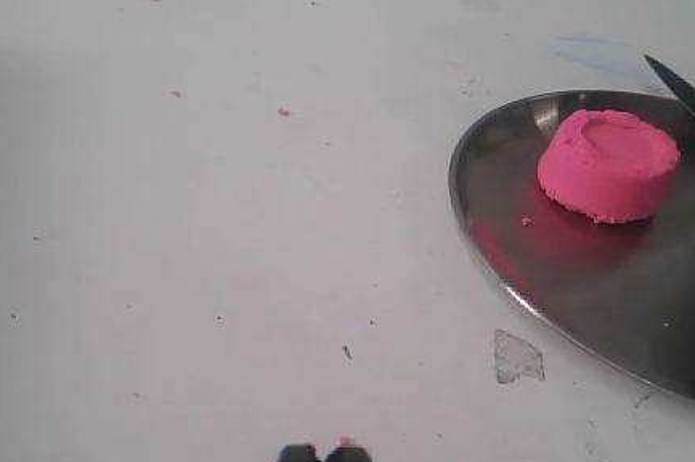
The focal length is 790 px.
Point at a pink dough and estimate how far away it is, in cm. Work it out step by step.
Location: (607, 167)
Edge pixels: (555, 138), (666, 194)
Apparent span = √((666 − 555)² + (194 − 138)²) = 124 px
Actual span ≈ 6.3 cm
Distance from the camera = focal length × actual span / apparent span = 790 × 6.3 / 124 = 40.1 cm
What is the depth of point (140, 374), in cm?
30.0
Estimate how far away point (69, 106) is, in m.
0.434
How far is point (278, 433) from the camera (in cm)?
28.8
